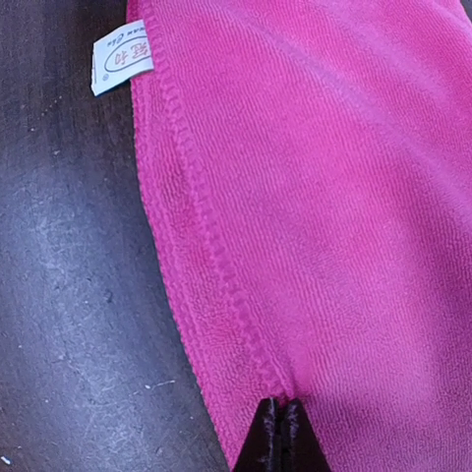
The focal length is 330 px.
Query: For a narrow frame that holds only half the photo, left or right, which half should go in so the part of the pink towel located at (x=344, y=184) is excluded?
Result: left
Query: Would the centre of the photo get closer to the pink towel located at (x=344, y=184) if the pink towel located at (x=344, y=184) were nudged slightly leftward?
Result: yes
